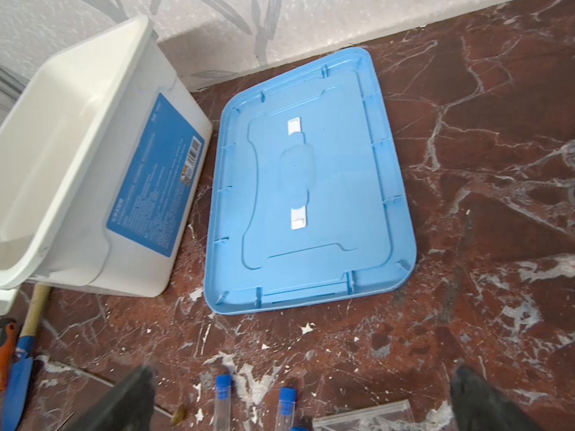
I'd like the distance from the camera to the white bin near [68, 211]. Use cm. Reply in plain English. Looking through the camera, the white bin near [68, 211] is about 27.5 centimeters away.
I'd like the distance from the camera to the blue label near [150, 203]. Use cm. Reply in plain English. Looking through the camera, the blue label near [150, 203] is about 37.0 centimeters away.
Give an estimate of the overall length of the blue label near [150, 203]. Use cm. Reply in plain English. The longest measurement of the blue label near [150, 203] is around 17.8 centimeters.
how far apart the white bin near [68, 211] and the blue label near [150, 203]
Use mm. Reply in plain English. Measured in 3D, the distance from the white bin near [68, 211] to the blue label near [150, 203] is 99 millimeters.
